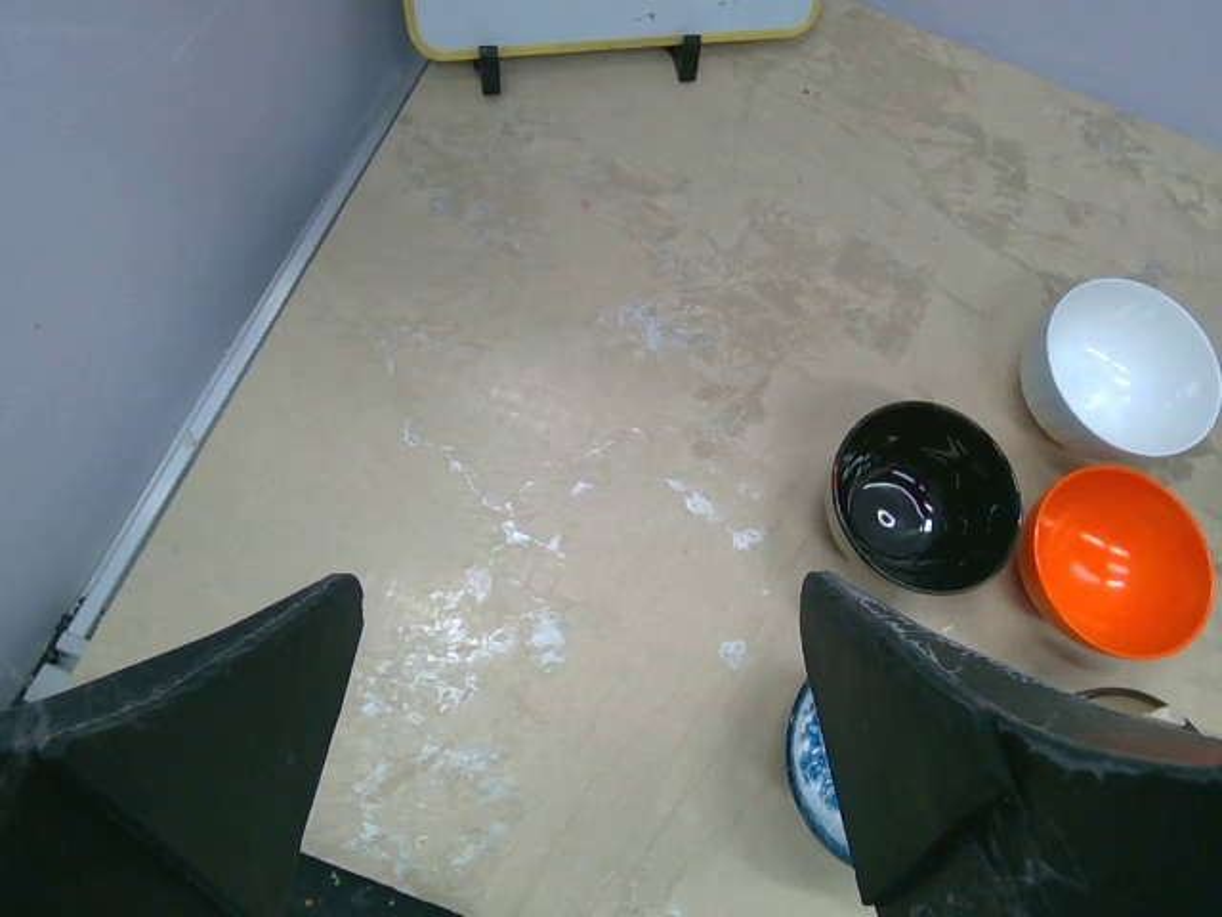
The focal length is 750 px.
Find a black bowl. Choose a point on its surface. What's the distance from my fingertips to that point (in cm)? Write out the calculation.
Where the fingertips would meet: pixel (579, 590), depth ≈ 14.8 cm
Black bowl: pixel (927, 501), depth ≈ 45.6 cm
Forward = object depth − fingertip depth = 45.6 − 14.8 = 30.8 cm
Right of the fingertips ≈ 19.7 cm
Down from the fingertips ≈ -0.2 cm
Straight-line distance = √(forward² + right² + down²) = √(30.8² + 19.7² + (-0.2)²) = 36.6 cm
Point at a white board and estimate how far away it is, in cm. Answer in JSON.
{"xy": [447, 27], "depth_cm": 49.1}
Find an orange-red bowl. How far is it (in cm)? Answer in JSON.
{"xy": [1114, 554], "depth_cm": 45.3}
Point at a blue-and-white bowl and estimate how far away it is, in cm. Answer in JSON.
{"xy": [808, 768], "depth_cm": 40.6}
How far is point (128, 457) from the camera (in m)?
0.436
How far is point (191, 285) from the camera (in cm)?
43.5
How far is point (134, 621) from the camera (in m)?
0.406
